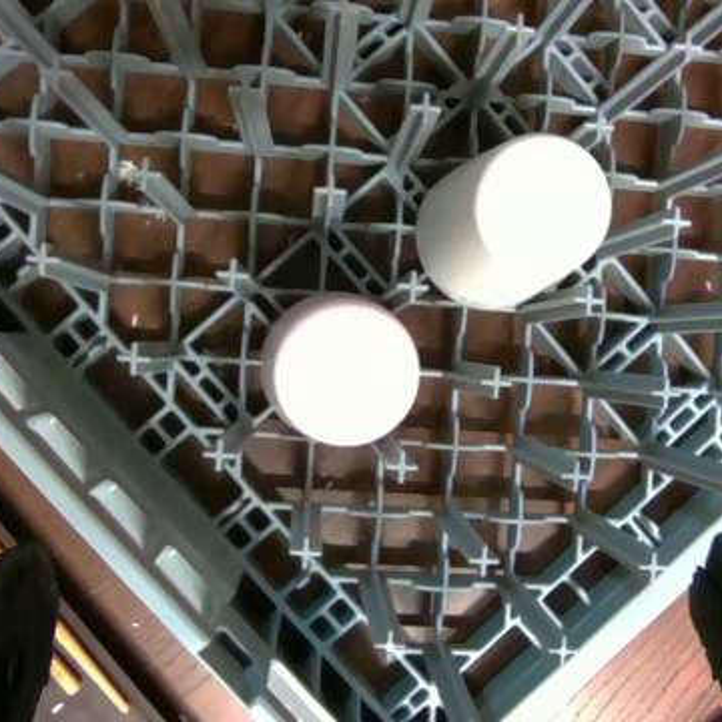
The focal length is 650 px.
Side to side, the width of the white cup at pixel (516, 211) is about 60 millimeters.
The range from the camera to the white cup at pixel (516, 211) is 258 millimeters.
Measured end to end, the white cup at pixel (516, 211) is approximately 91 millimeters.
